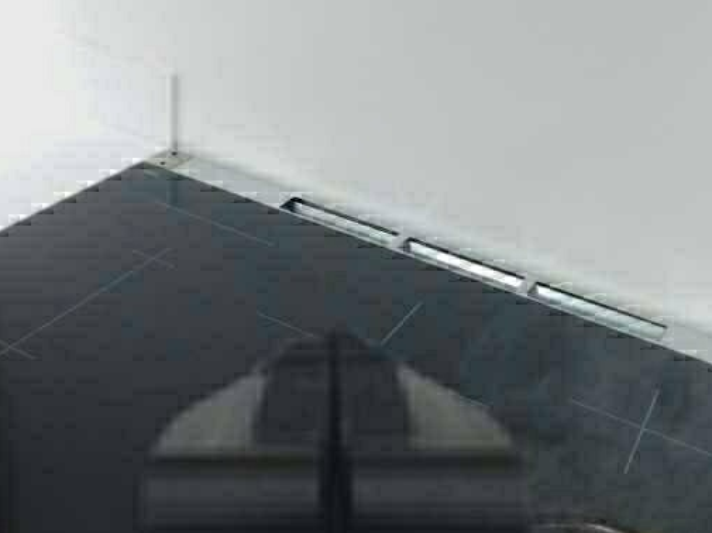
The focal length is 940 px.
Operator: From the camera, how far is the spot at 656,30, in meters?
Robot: 0.787 meters
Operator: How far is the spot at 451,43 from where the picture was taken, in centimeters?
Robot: 86.9 centimeters
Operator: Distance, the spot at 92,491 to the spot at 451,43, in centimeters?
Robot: 51.0 centimeters
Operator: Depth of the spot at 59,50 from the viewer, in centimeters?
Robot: 107.9 centimeters
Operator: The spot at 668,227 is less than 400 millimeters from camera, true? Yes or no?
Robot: no
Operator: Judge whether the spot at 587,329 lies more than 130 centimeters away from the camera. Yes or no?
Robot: no
